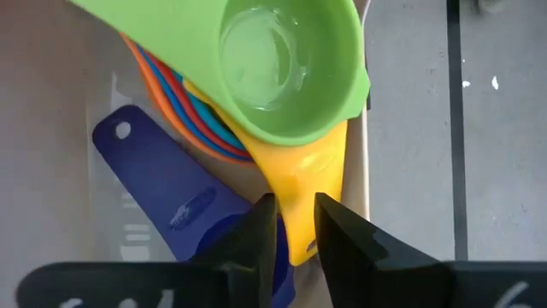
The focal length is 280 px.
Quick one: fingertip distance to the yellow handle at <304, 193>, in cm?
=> 0.6
